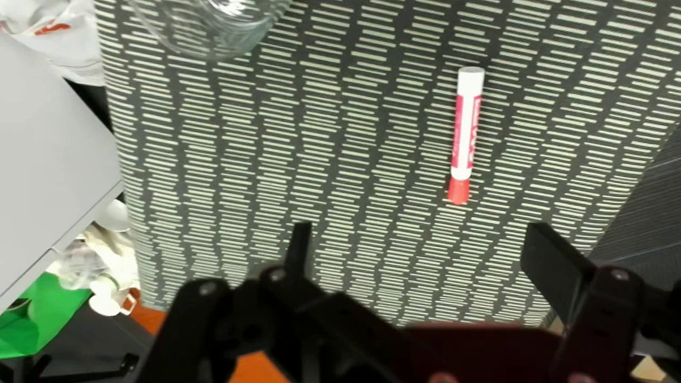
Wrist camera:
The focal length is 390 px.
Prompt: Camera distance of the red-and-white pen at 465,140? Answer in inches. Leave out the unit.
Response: 12.5

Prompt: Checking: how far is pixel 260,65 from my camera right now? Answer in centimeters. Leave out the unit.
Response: 30.5

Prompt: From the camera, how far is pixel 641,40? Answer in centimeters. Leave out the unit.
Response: 27.9

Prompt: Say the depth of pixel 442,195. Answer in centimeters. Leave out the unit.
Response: 36.4

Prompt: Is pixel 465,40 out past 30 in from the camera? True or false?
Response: False

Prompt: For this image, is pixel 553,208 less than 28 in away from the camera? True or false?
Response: True

